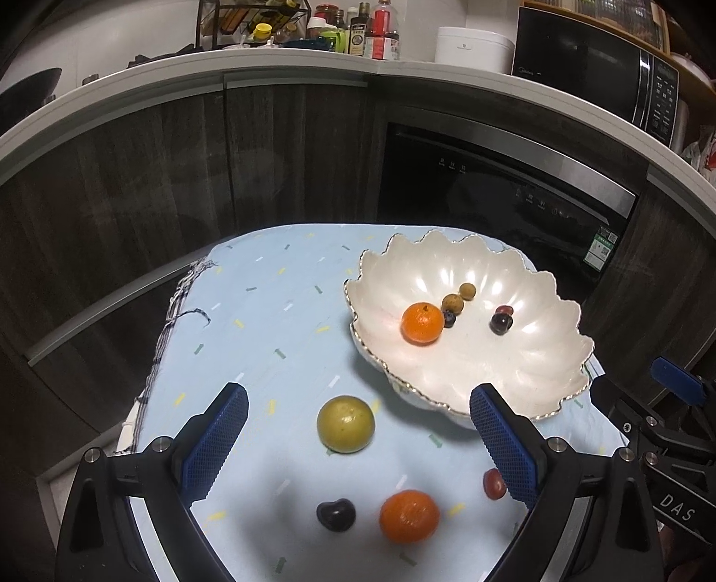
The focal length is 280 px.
What depth would a depth sensor at the camera report for pixel (592, 375), in mm?

Approximately 272 mm

what is distance of pixel (138, 308) to the camera
[mm]

Approximately 457 mm

How far does pixel (566, 394) lie from the point of view of this shot, in mm?

Approximately 197 mm

the depth at pixel (208, 317), in mm?

Approximately 316 mm

